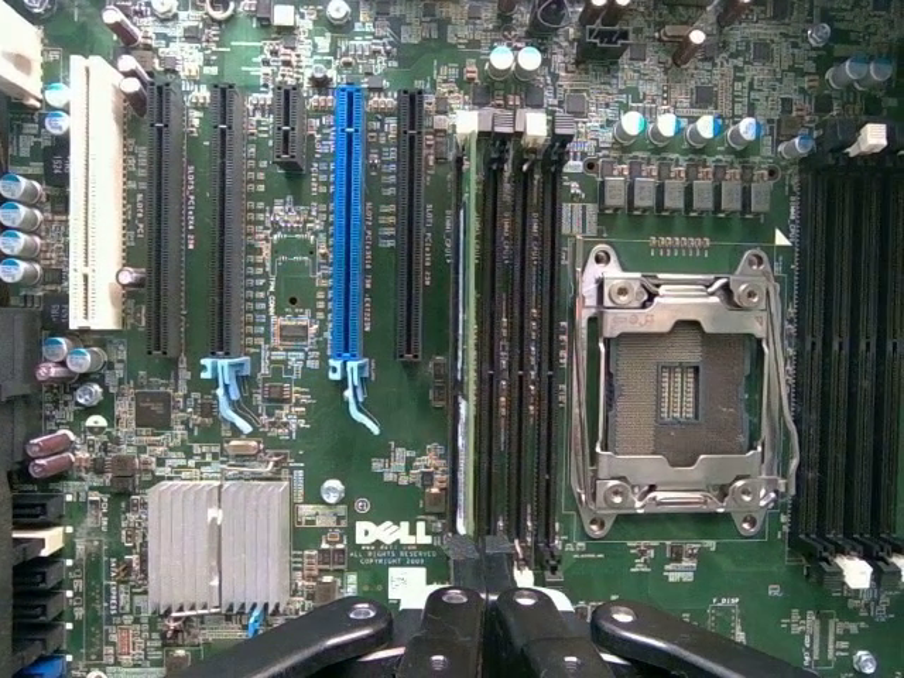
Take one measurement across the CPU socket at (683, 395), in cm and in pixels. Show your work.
True size ≈ 8.4 cm
Edges: (682, 275), (684, 512)
Size in pixels = √((684 − 682)² + (512 − 275)²) = 237 px
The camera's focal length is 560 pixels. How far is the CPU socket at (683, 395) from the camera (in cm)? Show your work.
Distance from the camera = focal length × true size ÷ size in pixels = 560 × 8.4 ÷ 237 = 19.8 cm
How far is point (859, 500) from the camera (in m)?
0.20
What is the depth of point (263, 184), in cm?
19.1
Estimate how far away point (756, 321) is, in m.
0.19
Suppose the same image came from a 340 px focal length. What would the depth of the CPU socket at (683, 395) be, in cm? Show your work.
Distance from the camera = focal length × true size ÷ size in pixels = 340 × 8.4 ÷ 237 = 12.1 cm
